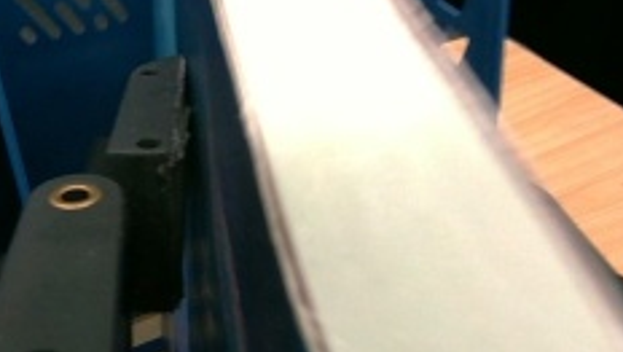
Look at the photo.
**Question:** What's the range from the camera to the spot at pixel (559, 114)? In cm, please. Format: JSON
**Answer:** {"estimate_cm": 48.4}

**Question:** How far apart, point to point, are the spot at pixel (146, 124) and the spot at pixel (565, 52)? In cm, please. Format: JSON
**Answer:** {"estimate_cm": 134.5}

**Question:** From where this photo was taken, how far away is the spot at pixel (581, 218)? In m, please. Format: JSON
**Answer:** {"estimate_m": 0.406}

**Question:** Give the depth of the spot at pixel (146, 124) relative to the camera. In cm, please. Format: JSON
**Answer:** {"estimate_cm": 9.5}

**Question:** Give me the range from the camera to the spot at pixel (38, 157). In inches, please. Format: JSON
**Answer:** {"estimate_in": 10.5}

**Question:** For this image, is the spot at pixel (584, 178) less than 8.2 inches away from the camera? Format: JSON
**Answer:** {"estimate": false}

